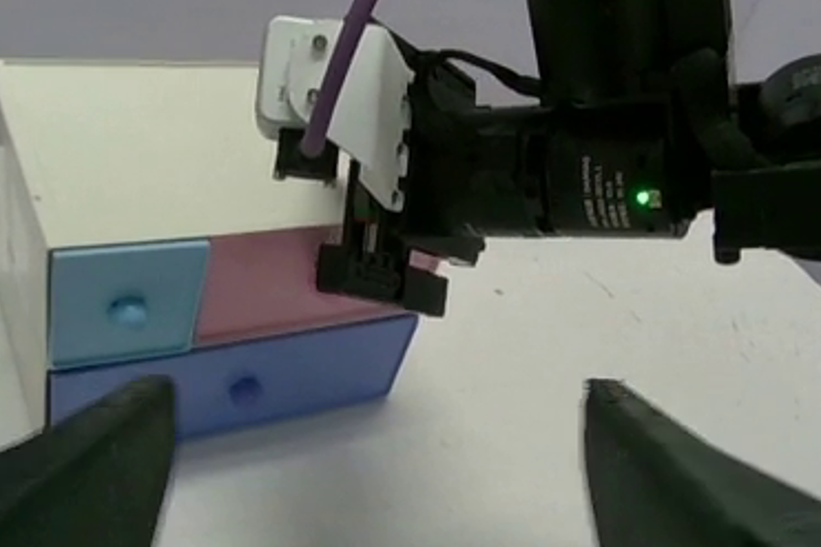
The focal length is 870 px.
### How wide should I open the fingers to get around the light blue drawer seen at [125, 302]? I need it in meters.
My estimate is 0.073 m.

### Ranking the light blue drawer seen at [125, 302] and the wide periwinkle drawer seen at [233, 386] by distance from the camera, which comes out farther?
Looks like the wide periwinkle drawer.

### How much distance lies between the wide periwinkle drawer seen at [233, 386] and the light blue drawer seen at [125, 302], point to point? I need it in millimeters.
Around 110 mm, point to point.

